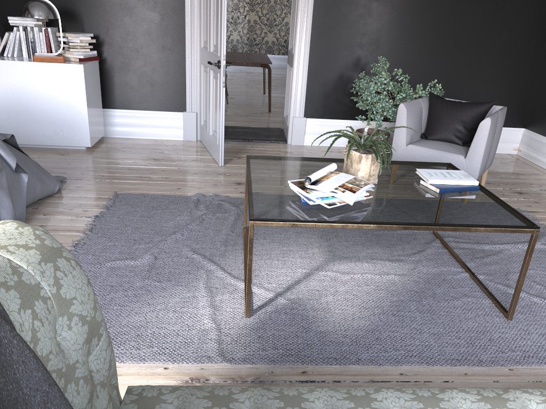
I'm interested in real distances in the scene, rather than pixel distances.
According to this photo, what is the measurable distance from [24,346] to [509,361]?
7.15ft

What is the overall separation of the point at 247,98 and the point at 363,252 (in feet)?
19.7

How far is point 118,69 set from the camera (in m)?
5.34

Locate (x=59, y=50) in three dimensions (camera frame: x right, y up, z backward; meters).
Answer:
(-2.14, 1.65, -4.75)

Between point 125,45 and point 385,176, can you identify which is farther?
point 125,45

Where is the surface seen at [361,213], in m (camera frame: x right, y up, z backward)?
(0.45, 0.00, -2.37)

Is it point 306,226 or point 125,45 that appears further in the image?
point 125,45

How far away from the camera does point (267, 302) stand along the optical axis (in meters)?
2.59

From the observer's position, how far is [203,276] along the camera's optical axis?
280 centimetres

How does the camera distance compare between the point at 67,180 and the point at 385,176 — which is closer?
the point at 385,176

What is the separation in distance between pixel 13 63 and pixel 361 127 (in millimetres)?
3818

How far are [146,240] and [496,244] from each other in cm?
247

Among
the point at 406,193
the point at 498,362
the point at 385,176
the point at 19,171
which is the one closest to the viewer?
the point at 498,362

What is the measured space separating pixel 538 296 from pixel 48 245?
2.71 meters

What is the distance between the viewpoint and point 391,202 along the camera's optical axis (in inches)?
100

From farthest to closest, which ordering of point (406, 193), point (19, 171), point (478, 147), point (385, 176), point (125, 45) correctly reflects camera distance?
point (125, 45) > point (478, 147) > point (19, 171) > point (385, 176) > point (406, 193)

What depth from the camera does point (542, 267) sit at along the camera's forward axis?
3.16m

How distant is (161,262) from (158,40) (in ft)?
10.7

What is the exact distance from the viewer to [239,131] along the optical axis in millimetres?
6130

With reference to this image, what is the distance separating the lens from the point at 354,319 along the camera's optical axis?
249 cm

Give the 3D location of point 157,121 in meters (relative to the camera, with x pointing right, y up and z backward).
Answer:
(-1.36, 1.09, -5.57)

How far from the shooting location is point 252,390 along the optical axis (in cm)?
141

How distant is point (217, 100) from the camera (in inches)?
182
